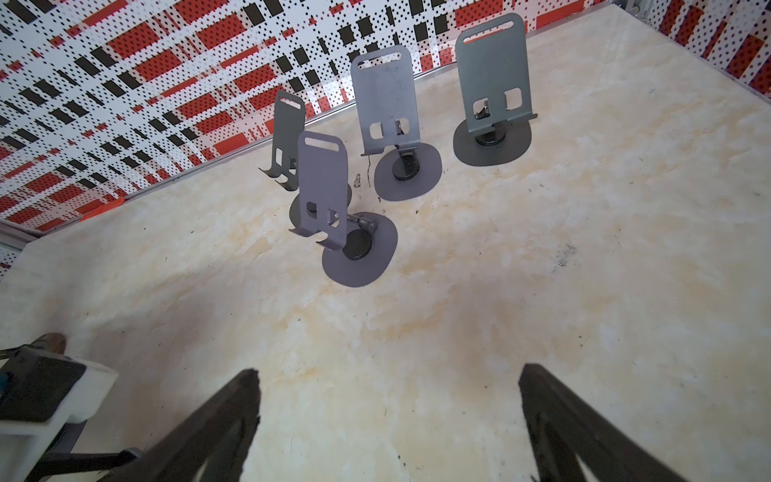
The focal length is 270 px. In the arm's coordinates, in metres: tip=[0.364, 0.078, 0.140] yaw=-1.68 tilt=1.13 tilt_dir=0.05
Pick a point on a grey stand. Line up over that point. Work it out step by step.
Grey stand: pixel (408, 171)
Where the gripper would land: (445, 418)
Gap right in the image ~ -0.012 m
Gap up in the image ~ 0.227 m
Image right, in the arm's axes = (cos(yaw), sin(yaw)) = (cos(-1.68), sin(-1.68)) = (-0.109, -0.994)
Image up, in the arm's axes = (-sin(yaw), cos(yaw)) = (0.994, -0.109)
Move = gap right * image right + gap up * image up = -0.012 * (-0.109, -0.994) + 0.227 * (0.994, -0.109) = (0.227, -0.013) m
New position = tip + move = (0.364, 0.078) + (0.227, -0.013) = (0.591, 0.065) m
Length of the move = sqrt(0.227**2 + (-0.013)**2) = 0.227 m
Lined up before the move (within 0.02 m)? 0.227 >= 0.02, so no
